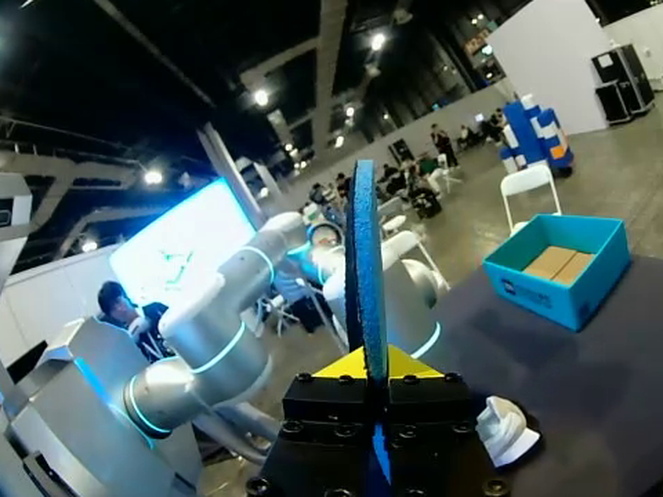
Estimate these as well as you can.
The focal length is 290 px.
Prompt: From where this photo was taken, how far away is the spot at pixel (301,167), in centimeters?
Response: 674.4 cm.

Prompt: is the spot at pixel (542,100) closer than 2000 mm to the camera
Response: Nope.

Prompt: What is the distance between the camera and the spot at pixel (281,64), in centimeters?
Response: 519.1 cm.

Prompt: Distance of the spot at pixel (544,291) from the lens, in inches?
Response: 21.9 in.

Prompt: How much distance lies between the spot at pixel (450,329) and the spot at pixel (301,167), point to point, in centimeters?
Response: 637.3 cm.

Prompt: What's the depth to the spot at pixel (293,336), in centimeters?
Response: 392.2 cm.

